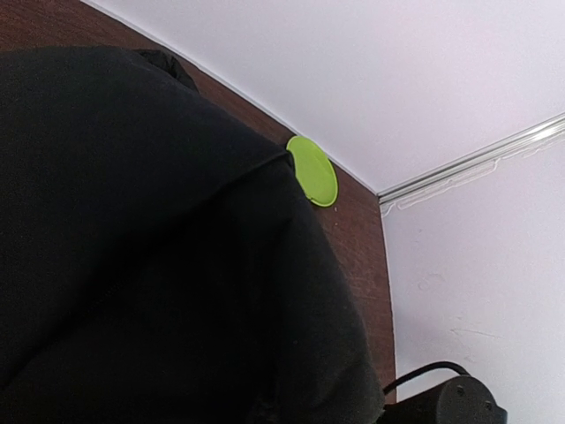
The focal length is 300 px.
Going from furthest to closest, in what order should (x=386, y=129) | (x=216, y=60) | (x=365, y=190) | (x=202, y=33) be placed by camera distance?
(x=365, y=190) → (x=386, y=129) → (x=216, y=60) → (x=202, y=33)

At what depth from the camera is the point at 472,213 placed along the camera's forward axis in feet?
2.186

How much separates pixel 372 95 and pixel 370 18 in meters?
0.172

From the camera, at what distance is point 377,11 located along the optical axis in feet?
1.252

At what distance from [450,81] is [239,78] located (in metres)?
0.414

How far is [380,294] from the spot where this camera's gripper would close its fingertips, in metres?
0.604

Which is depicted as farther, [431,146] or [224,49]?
[431,146]

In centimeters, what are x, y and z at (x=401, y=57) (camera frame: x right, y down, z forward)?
(20.1, -29.4, 45.6)

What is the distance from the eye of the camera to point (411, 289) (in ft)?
2.381

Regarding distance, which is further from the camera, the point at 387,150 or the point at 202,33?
the point at 387,150

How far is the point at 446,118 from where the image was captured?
1.910ft

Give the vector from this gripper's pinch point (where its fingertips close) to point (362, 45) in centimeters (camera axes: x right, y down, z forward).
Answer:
(12.3, -35.4, 34.8)

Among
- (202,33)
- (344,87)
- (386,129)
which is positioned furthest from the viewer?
(386,129)

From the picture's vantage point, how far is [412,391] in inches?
22.94

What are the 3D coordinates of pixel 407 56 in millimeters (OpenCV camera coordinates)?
(212, -297, 451)

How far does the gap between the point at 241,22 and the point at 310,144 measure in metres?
0.281

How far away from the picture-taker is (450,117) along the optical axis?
0.574 meters

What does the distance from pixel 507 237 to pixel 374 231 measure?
1.116 ft

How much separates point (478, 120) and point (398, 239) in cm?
39.5

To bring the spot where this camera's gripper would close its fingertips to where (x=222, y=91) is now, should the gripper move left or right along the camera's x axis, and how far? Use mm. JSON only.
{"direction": "left", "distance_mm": 120}

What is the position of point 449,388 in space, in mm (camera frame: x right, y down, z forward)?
(83, 87, 122)

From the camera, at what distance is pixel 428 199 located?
2.548ft

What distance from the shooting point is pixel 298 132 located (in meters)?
0.633

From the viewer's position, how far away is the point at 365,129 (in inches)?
24.57

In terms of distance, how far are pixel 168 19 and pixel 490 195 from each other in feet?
2.636

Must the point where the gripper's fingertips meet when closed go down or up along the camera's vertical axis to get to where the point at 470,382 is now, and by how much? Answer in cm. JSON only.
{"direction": "down", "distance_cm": 3.6}
